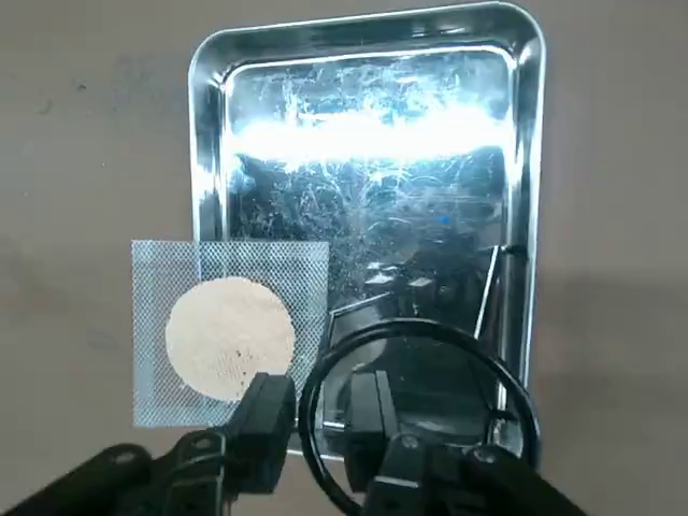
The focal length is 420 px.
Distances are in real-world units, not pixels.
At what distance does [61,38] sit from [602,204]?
0.38 meters

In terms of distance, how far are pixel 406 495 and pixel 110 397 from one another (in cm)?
32.2

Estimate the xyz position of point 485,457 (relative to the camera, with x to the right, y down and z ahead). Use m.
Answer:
(0.031, 0.044, 0.092)

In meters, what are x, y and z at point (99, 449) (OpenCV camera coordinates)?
(-0.202, 0.153, 0.336)

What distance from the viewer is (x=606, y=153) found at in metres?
0.22

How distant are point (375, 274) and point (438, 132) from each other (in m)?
0.09

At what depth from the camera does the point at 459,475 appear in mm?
92

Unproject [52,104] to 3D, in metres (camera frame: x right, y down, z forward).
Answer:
(-0.219, -0.117, 0.306)

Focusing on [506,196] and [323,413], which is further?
[323,413]

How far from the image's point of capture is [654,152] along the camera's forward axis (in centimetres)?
21.8

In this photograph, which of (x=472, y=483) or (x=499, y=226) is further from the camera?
(x=499, y=226)

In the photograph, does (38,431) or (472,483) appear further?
(38,431)

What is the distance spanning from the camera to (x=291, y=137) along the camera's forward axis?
0.26m

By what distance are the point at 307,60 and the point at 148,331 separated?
7.81 inches

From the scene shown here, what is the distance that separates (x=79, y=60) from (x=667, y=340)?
42.0cm

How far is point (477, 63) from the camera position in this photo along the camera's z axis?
232 mm

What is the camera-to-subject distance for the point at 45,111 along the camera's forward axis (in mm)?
308

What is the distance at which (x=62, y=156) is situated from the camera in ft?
1.01

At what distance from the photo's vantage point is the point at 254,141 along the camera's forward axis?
0.27m

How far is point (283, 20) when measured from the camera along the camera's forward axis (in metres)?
0.26

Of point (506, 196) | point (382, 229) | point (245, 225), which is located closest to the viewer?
point (506, 196)

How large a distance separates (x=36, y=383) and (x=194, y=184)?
9.29 inches

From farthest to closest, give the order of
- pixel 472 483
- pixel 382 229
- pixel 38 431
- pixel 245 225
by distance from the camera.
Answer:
pixel 38 431 → pixel 245 225 → pixel 382 229 → pixel 472 483
